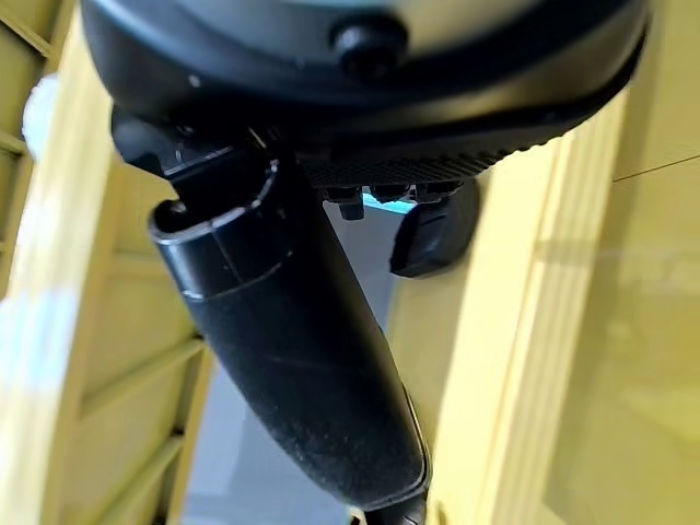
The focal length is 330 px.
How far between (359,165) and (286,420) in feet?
0.190

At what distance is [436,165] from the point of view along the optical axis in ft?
0.239

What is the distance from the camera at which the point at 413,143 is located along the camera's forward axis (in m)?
0.062

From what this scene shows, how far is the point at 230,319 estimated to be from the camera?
0.062 metres

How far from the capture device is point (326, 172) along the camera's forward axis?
74mm

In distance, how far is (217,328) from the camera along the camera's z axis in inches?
2.46

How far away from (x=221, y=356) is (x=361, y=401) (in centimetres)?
3.2

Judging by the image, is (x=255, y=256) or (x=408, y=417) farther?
(x=408, y=417)

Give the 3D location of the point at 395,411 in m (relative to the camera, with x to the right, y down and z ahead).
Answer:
(0.011, 0.034, 0.081)

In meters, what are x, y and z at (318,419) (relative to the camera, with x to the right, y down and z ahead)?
(-0.007, 0.032, 0.073)

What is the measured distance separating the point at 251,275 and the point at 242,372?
0.023 m

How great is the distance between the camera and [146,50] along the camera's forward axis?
45 millimetres

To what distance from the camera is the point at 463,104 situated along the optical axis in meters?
0.053

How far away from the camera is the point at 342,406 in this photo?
0.073 meters

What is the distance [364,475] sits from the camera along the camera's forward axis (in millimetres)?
83

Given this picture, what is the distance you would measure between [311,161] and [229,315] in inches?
1.35

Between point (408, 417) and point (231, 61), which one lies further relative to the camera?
point (408, 417)

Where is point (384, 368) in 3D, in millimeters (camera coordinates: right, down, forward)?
(8, 22, 77)

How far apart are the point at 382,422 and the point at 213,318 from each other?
46 mm
